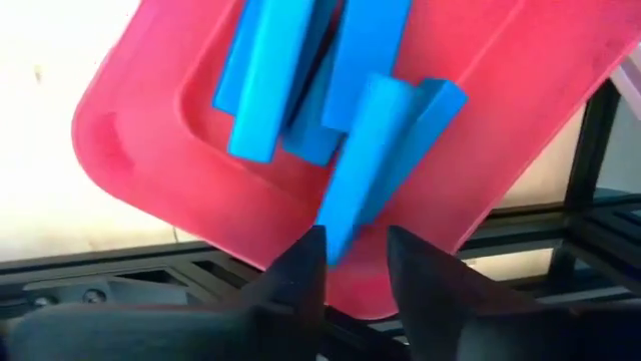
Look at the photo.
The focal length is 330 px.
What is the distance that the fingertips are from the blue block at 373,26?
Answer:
approximately 0.075 meters
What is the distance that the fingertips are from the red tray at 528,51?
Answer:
approximately 0.114 meters
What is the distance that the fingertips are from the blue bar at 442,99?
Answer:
approximately 0.075 meters
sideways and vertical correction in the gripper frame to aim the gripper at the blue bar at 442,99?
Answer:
0.041 meters right, then 0.042 meters up
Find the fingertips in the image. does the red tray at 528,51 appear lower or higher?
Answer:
higher
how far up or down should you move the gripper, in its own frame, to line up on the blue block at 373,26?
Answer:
0.068 meters up
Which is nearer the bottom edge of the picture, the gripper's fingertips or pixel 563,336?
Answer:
pixel 563,336
